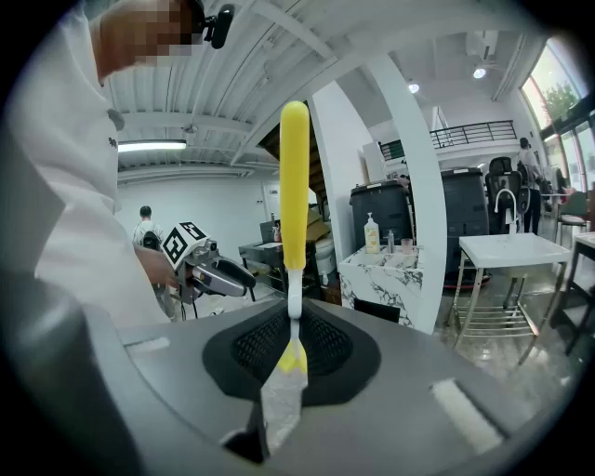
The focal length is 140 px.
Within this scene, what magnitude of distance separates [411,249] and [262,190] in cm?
398.1

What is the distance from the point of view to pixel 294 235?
8.4cm

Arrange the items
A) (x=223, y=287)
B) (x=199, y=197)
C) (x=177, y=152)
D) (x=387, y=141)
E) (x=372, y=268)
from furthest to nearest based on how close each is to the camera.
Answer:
(x=387, y=141) → (x=199, y=197) → (x=177, y=152) → (x=372, y=268) → (x=223, y=287)

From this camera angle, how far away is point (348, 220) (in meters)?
1.643

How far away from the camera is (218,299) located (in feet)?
6.793

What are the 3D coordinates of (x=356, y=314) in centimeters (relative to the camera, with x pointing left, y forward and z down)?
(-3.6, 7.7, 5.1)

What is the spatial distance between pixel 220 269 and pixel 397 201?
1409 mm

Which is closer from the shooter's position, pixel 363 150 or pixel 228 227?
pixel 363 150

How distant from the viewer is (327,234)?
6.564 ft

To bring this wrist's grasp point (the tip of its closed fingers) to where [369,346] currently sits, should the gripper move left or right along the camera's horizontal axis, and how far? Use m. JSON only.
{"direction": "right", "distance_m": 0.039}

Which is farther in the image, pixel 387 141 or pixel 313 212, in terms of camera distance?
pixel 387 141

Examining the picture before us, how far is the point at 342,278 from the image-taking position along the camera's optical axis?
819mm

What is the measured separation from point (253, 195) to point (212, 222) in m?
1.360

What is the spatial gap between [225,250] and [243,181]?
193.8 cm

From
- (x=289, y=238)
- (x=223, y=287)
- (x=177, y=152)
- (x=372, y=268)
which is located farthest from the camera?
(x=177, y=152)

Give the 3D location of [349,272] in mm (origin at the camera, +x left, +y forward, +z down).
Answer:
(-298, 778, 236)

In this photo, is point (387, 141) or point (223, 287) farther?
point (387, 141)

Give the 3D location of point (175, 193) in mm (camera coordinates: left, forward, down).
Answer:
(2832, 2572, -895)

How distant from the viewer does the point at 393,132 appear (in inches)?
156.00

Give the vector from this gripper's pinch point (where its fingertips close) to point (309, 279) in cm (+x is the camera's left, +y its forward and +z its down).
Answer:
(-14.4, 158.9, 53.0)

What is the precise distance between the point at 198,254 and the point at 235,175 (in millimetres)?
3956

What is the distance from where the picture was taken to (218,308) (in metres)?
1.840

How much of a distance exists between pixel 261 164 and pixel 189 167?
1700 millimetres

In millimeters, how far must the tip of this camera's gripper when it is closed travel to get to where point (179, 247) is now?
234

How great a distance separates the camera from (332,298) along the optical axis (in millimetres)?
1525

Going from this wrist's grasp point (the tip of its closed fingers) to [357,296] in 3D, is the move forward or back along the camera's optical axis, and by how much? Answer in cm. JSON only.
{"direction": "forward", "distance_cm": 65.2}

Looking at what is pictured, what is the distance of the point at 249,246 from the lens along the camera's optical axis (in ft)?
5.821
